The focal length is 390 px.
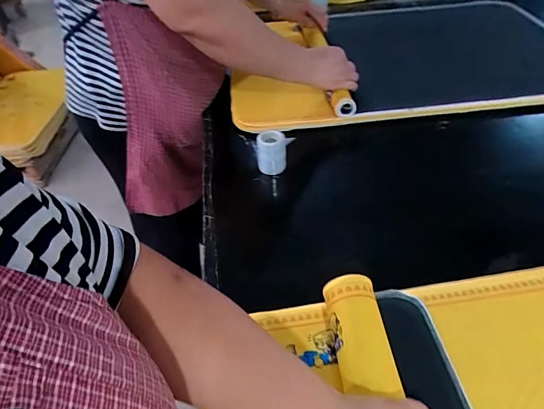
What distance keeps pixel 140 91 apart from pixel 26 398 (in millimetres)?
687

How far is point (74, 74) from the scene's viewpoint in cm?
78.3

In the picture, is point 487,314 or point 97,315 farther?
point 487,314

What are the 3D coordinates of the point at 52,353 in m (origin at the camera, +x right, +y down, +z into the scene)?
(-0.105, 0.071, 0.187)

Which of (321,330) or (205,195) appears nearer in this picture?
(321,330)

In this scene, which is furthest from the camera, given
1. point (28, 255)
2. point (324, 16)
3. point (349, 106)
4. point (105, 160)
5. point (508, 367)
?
point (324, 16)

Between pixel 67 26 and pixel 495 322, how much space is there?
0.844 metres

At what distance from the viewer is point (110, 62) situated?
0.734m

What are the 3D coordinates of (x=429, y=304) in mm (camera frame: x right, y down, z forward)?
(196, 125, 489)

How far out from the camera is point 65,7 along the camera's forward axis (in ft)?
2.298

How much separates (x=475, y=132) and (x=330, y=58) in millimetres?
313

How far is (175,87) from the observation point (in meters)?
0.782

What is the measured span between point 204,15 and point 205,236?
0.353 m

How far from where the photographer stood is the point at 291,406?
301 mm

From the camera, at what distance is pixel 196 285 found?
343 millimetres

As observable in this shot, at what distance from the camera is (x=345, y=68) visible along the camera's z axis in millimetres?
772

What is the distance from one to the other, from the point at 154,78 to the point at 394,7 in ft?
2.539

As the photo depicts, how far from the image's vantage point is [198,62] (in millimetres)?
758

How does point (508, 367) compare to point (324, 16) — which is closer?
point (508, 367)

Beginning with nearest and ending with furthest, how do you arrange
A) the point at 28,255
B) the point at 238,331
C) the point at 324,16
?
the point at 28,255, the point at 238,331, the point at 324,16

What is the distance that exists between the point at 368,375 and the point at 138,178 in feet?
2.361

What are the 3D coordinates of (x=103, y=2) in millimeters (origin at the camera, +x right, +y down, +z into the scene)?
(-278, -332, 649)

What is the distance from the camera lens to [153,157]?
88.8cm
